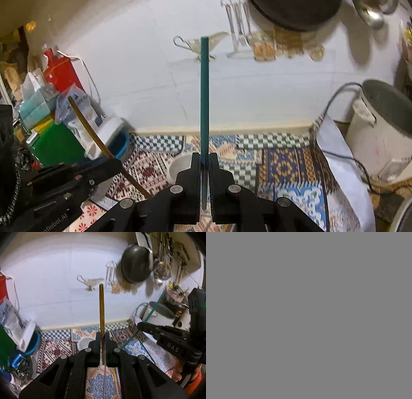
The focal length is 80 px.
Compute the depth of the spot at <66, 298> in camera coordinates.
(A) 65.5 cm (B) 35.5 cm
(B) 35.5 cm
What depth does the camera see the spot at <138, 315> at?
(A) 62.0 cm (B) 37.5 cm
(A) 62.0 cm
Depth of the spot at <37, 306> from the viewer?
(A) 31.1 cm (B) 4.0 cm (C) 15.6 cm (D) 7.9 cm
(A) 31.1 cm
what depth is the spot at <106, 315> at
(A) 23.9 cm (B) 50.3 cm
(B) 50.3 cm
